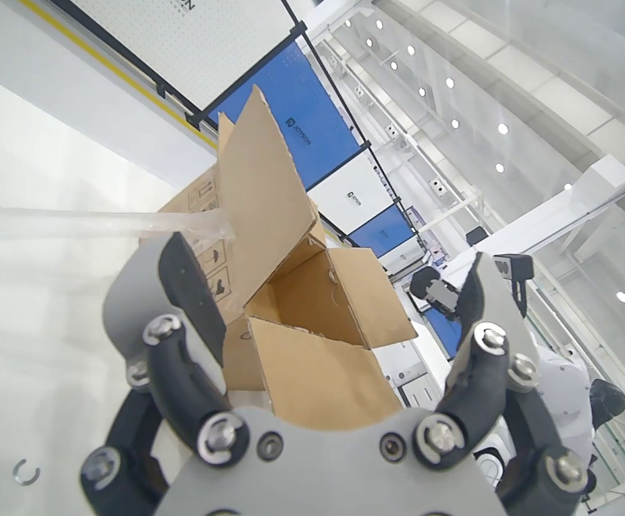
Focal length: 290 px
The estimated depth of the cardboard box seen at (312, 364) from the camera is 306 mm.
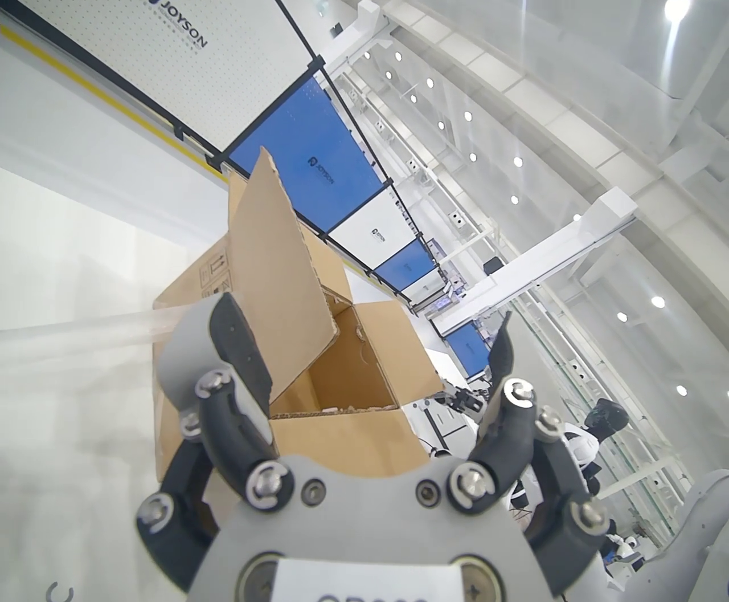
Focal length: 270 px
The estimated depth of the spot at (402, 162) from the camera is 6957 mm.
